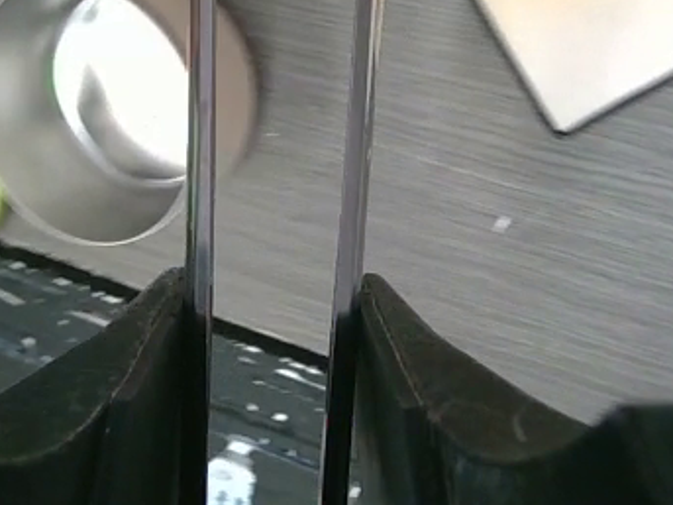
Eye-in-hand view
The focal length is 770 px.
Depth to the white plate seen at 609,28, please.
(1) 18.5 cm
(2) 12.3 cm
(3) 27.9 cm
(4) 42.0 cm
3
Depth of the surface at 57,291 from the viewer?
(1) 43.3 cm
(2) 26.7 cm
1
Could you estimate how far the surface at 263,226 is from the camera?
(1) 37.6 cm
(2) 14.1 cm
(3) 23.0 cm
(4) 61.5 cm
1
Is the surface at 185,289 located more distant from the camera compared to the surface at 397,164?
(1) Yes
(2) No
2
